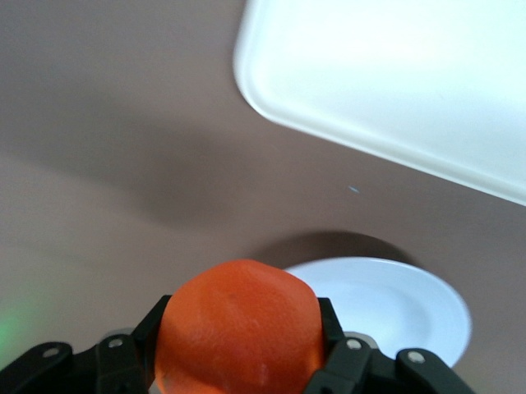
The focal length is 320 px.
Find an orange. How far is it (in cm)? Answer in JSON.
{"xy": [240, 332], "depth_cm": 11.2}
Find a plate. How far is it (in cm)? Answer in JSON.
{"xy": [395, 303], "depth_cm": 29.5}
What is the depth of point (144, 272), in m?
0.307
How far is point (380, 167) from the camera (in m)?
0.237
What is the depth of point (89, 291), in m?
0.325
